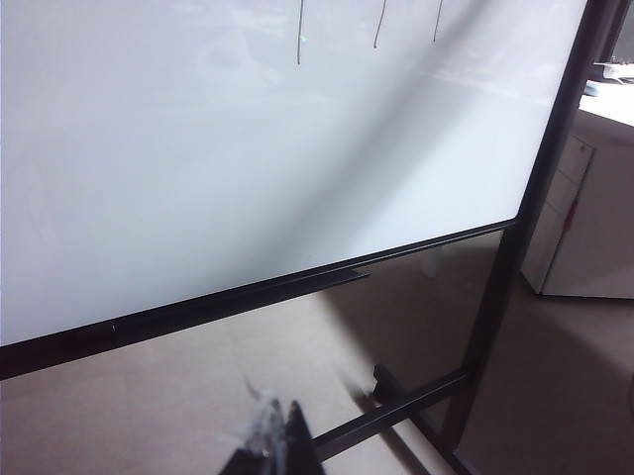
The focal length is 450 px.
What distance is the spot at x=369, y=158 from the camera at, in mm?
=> Maybe 502 millimeters.
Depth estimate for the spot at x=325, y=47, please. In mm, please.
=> The spot at x=325, y=47 sits about 412 millimeters away.
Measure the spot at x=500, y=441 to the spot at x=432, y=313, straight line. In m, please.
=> About 0.560 meters.
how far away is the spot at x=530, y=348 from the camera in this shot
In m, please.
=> 1.463 meters or so.
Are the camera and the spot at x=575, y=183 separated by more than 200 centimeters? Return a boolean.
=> false
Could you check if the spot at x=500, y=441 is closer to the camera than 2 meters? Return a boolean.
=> true
